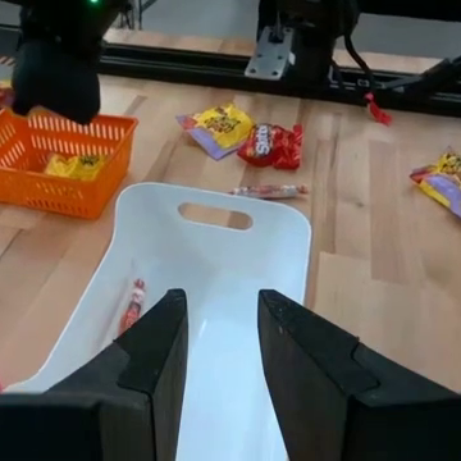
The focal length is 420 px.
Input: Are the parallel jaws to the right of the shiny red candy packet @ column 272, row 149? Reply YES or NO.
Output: NO
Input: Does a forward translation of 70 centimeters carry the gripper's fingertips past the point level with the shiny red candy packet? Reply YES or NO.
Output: YES
